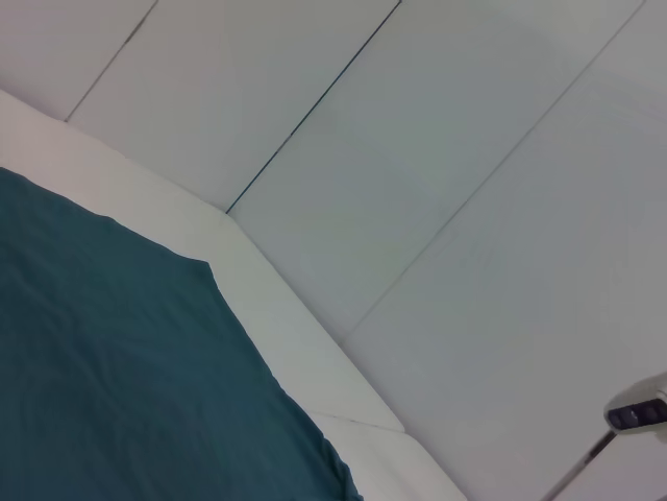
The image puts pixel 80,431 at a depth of 39.9 centimetres.
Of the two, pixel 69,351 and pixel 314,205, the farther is pixel 314,205.
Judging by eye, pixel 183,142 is 107.3 centimetres from the camera.
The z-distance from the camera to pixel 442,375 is 94.2 centimetres.
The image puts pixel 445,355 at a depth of 94.7 centimetres.
